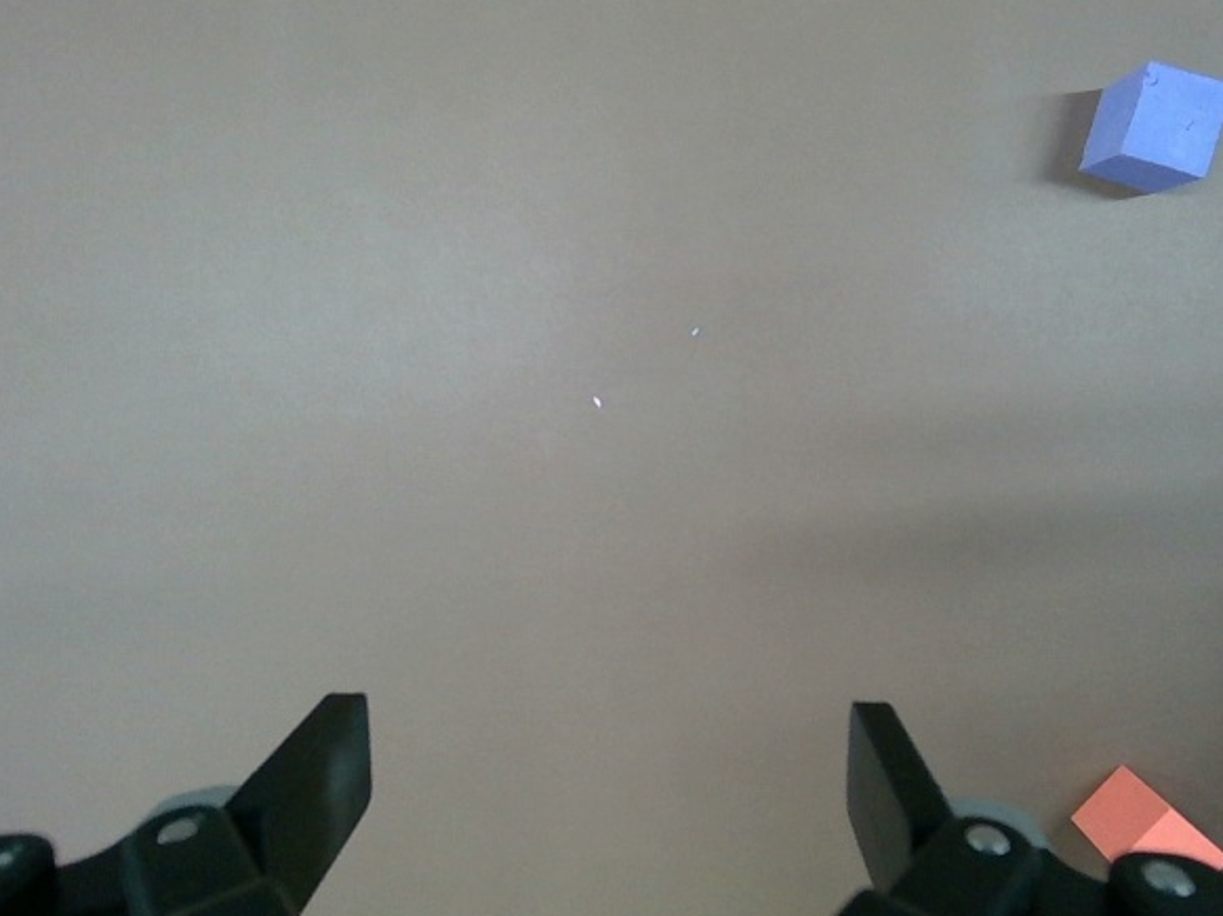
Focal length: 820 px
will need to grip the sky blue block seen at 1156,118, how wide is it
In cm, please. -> Approx. 8.2 cm
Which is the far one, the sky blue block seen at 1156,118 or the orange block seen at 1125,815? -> The orange block
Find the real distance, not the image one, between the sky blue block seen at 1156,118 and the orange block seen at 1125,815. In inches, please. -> Approx. 19.8 in
